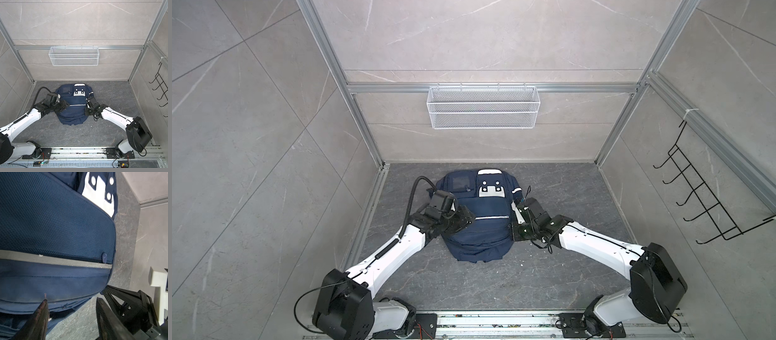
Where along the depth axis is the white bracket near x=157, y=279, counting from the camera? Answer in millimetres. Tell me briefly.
The depth is 180 mm.
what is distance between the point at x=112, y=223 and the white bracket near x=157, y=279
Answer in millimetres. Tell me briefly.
About 137 mm.
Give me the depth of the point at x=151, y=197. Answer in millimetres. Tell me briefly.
Maybe 648 mm.
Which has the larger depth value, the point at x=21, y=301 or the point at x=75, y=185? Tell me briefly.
The point at x=75, y=185 is deeper.
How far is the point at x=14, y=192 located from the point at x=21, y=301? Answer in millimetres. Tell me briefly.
117 mm
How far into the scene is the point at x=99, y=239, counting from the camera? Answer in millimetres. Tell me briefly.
The point at x=99, y=239 sits about 205 mm away.
